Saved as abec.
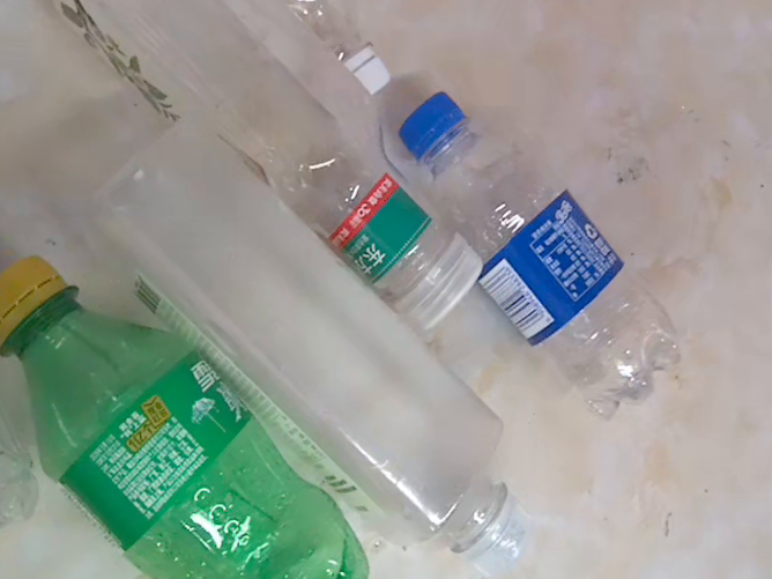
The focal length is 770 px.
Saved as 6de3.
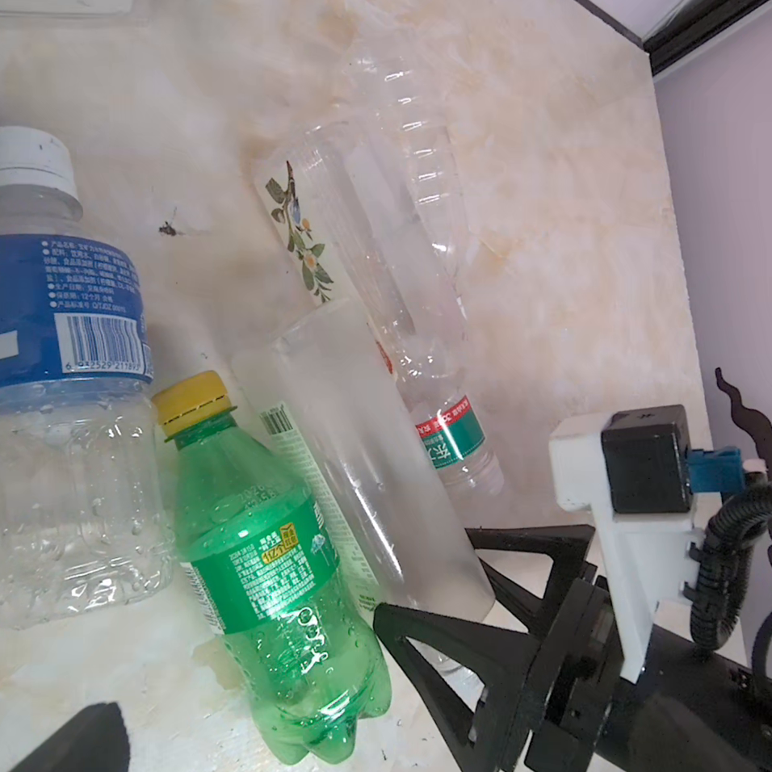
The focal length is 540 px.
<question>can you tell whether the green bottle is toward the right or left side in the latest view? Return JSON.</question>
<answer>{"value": "left"}</answer>
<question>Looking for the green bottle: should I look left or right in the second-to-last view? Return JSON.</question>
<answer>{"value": "left"}</answer>
